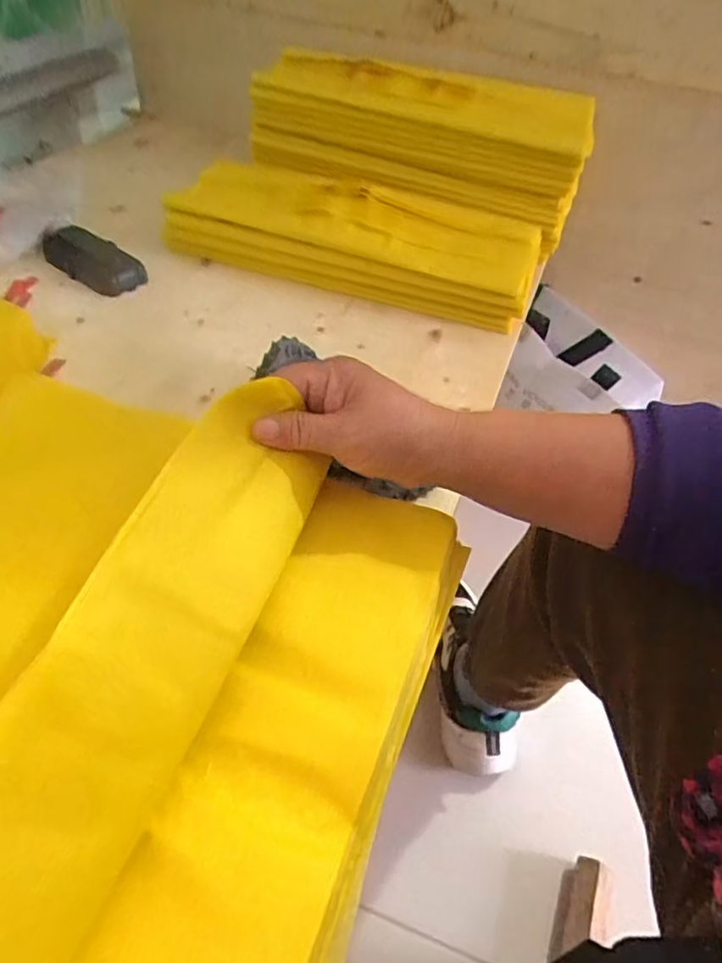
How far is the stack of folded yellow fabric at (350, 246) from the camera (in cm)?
61.8
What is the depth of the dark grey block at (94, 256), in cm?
57.8
